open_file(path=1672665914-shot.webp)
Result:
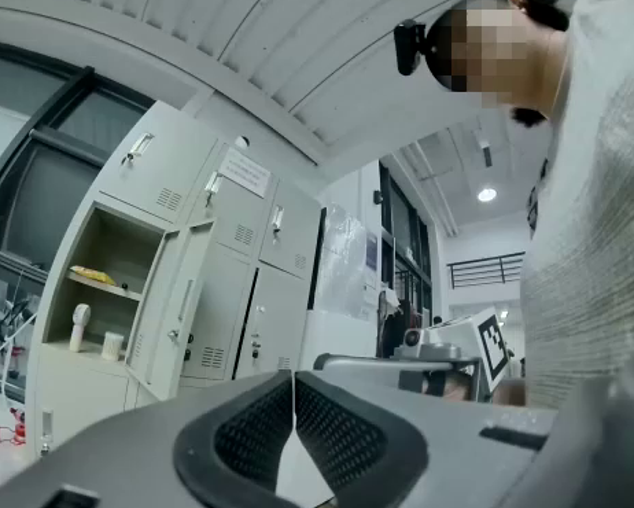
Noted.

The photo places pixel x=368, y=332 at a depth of 114.7 centimeters.
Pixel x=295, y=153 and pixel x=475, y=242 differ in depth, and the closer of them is pixel x=295, y=153.
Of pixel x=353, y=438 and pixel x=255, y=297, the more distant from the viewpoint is pixel x=255, y=297.
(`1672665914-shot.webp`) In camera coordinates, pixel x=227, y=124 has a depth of 131.1 centimeters.
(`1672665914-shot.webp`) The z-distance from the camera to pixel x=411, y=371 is 12.7 centimeters.
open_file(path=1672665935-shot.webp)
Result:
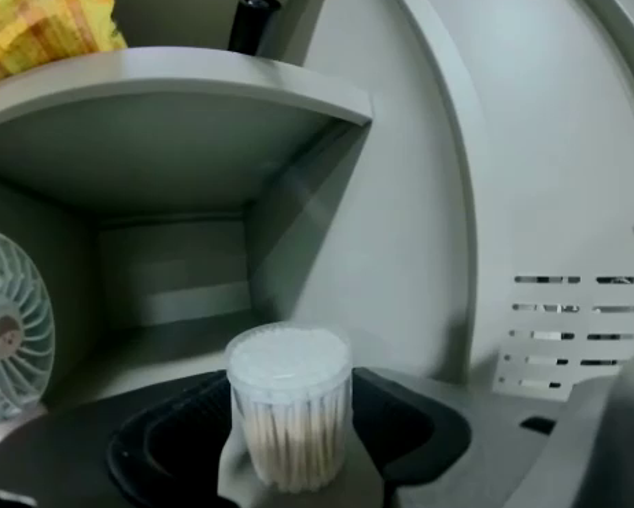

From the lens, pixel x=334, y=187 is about 15.8 centimeters away.
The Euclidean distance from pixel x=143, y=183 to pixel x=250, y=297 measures 30.6 centimeters.
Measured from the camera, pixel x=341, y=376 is 7.3 centimeters away.
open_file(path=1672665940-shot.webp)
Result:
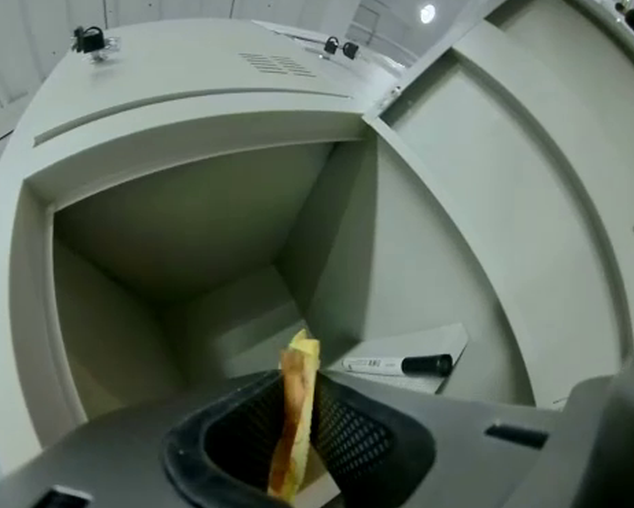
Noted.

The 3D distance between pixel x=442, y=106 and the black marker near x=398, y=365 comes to 21.5 centimeters.
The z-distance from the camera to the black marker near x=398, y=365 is 14.9 centimeters.
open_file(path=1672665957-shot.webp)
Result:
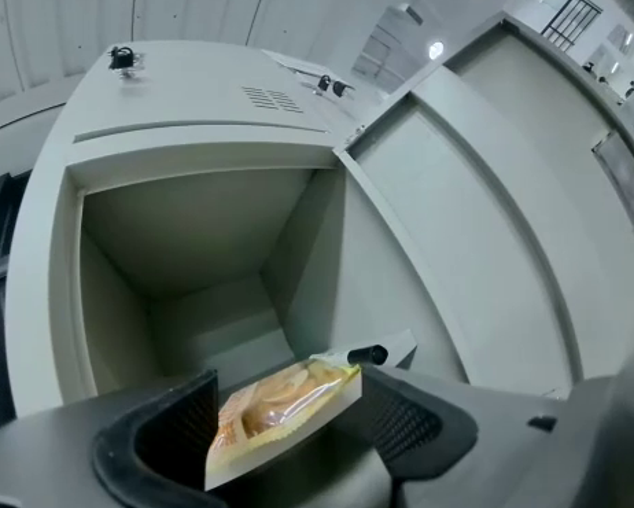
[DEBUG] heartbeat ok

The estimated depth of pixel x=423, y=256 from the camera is 18.9 centimeters.
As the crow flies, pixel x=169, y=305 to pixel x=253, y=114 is 43.6 centimeters.
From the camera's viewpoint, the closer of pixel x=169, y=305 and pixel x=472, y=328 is pixel x=472, y=328.
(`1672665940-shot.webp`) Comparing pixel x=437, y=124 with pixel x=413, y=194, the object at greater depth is pixel x=413, y=194.
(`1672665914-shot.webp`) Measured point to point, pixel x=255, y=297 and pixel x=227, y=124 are 132.4 centimeters apart.
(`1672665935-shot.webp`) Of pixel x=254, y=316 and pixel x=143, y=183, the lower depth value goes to pixel x=143, y=183.
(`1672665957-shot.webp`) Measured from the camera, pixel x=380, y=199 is 19.3 centimeters away.
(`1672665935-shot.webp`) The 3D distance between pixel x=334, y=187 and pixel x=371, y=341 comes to 11.6 centimeters.
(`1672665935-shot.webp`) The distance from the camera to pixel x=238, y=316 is 36.7 centimeters.
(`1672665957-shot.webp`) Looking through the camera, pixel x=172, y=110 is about 14.2 centimeters away.
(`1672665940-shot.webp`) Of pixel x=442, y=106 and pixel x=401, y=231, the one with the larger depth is pixel x=401, y=231.
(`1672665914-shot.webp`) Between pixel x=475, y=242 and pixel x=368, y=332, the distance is 588.6 centimeters.
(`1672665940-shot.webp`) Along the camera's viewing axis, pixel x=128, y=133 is 7.4 centimeters out.
